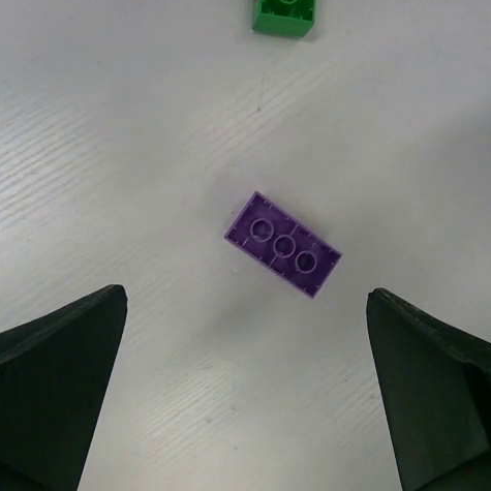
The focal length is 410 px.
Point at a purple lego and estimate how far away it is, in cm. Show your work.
Pixel: (264, 232)
Edge pixels: (239, 214), (328, 275)
Size in pixels = sqrt((328 - 239)**2 + (275 - 214)**2) = 108 px
True size ~ 6.2 cm
Distance = focal length * true size / size in pixels = 410 * 6.2 / 108 = 23.5 cm
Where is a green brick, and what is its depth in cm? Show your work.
Pixel: (279, 14)
Edge pixels: (253, 16), (314, 16)
Size in pixels = 314 - 253 = 61 px
True size ~ 3.4 cm
Distance = focal length * true size / size in pixels = 410 * 3.4 / 61 = 22.9 cm
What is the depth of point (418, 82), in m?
0.260
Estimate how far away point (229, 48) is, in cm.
23.1
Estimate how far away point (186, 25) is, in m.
0.225
